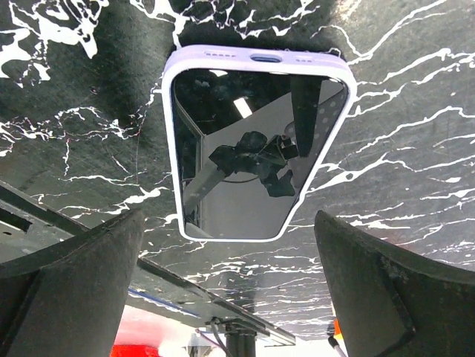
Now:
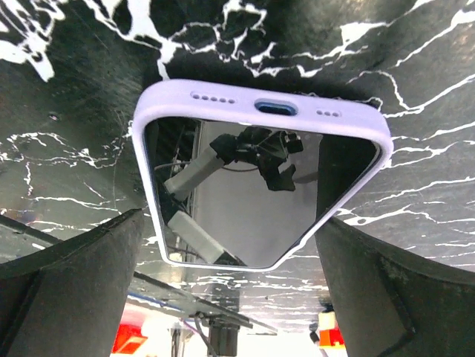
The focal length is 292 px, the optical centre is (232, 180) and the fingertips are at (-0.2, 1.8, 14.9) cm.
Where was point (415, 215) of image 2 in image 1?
[393, 164]
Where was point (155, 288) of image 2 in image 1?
[171, 286]
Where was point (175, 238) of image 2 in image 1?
[195, 208]
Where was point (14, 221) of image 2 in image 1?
[48, 208]
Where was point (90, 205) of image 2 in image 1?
[116, 182]
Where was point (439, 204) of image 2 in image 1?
[411, 150]
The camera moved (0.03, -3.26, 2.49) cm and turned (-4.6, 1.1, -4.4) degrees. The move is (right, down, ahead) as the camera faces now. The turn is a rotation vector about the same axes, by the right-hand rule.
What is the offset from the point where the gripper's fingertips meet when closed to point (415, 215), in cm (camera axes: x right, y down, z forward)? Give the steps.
Match in image 1: (393, 164)
Lens distortion: small
With the camera's turn undone = (393, 164) rotated by (4.6, -1.1, 4.4) degrees = (388, 153)
Shift in y = 153 - 215 = -62 px
Pixels from centre = 153 - 180 = -27 px
Depth = (focal length · move down - pixels from centre · move ahead) / shift = (292 · (-3.26) - (-27) · 2.49) / (-62) = (-951.92 - (-67.23)) / (-62) = -884.69 / (-62) = 14.3 cm
Right of the camera = (x - centre x) · depth / focal length = (415 - 232) · 14.3 / 292 = 9.0 cm
Down from the camera = (y - centre y) · depth / focal length = (215 - 180) · 14.3 / 292 = 1.7 cm
Offset = (right, down, depth) - fingertips = (9.0, 1.7, 14.3) - (-0.2, 1.8, 14.9) = (9.2, -0.1, -0.6) cm
Between the fingers? no
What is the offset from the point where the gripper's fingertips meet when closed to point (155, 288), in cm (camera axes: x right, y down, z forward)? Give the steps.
Match in image 1: (171, 286)
Lens distortion: small
With the camera's turn undone = (171, 286) rotated by (4.6, -1.1, 4.4) degrees = (160, 256)
Shift in y = 256 - 288 = -32 px
Pixels from centre = 256 - 180 = 76 px
Depth = (focal length · move down - pixels from centre · move ahead) / shift = (292 · (-3.26) - 76 · 2.49) / (-32) = (-951.92 - 189.24) / (-32) = -1141.16 / (-32) = 35.7 cm
Right of the camera = (x - centre x) · depth / focal length = (155 - 232) · 35.7 / 292 = -9.4 cm
Down from the camera = (y - centre y) · depth / focal length = (288 - 180) · 35.7 / 292 = 13.2 cm
Offset = (right, down, depth) - fingertips = (-9.4, 13.2, 35.7) - (-0.2, 1.8, 14.9) = (-9.2, 11.4, 20.8) cm
Between the fingers? no
